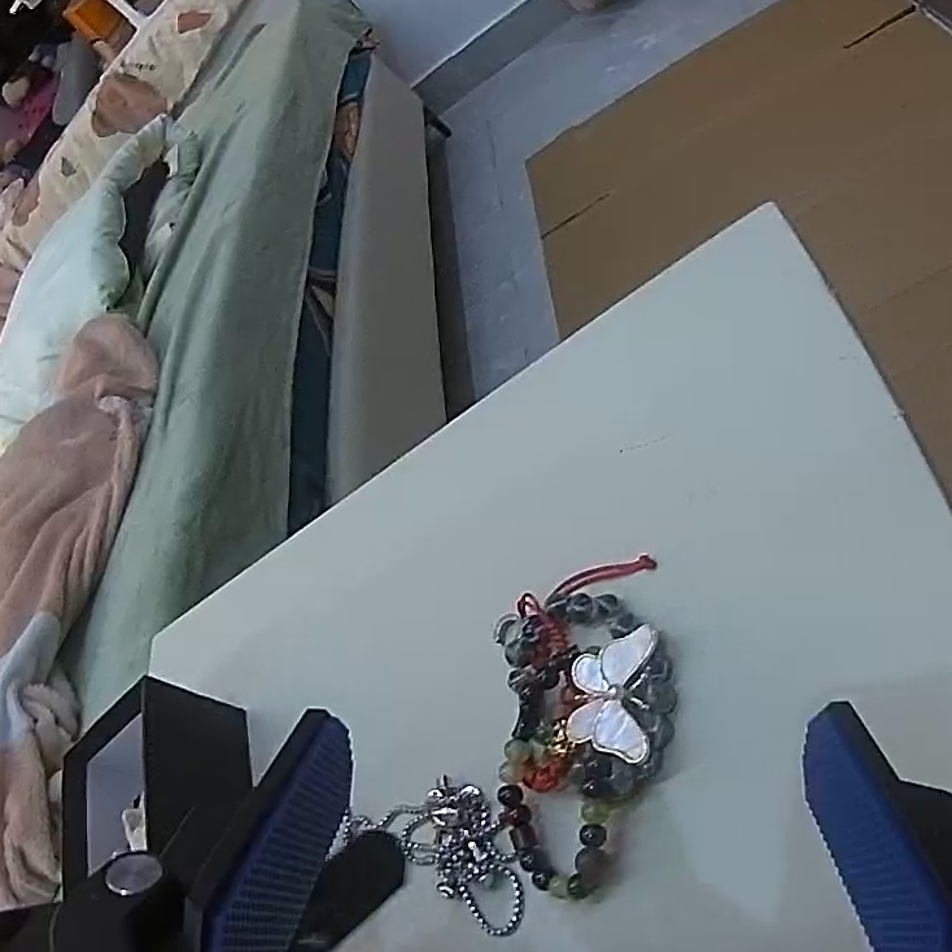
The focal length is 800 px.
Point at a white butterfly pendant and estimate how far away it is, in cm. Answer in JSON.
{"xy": [606, 725], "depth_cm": 23.0}
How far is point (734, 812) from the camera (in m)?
0.20
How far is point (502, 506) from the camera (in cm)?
31.3
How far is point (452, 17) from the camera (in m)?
1.49
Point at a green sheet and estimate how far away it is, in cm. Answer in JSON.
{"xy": [217, 315], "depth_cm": 70.2}
